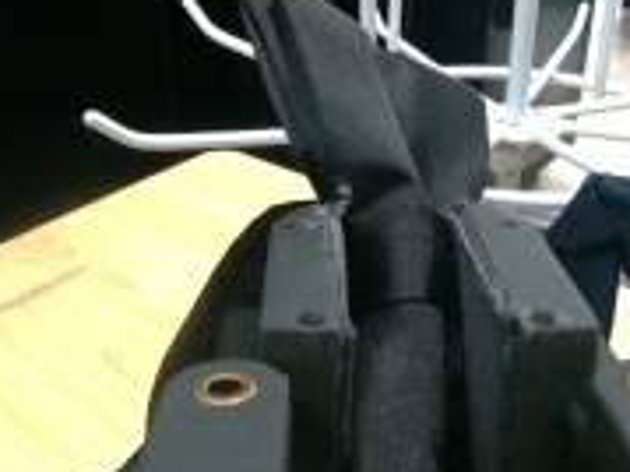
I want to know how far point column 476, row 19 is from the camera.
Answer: approx. 1.41 m
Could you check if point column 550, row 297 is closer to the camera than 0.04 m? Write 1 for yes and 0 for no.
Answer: 0
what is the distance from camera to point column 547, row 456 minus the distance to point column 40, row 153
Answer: approx. -1.22 m
